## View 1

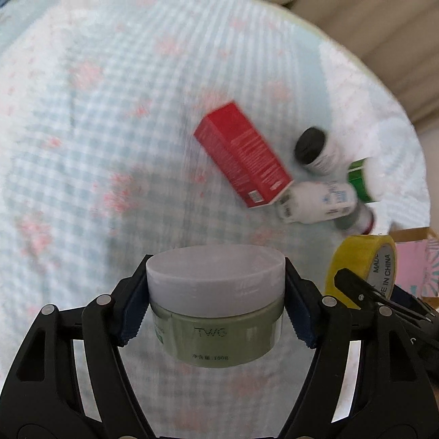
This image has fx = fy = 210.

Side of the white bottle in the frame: right.
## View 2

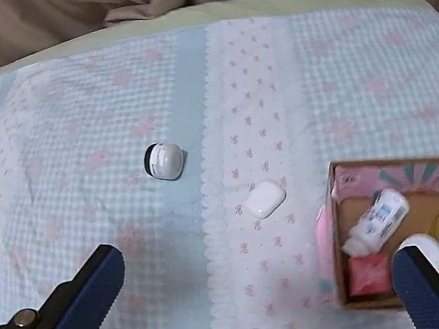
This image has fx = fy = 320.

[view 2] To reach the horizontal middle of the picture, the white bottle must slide left.
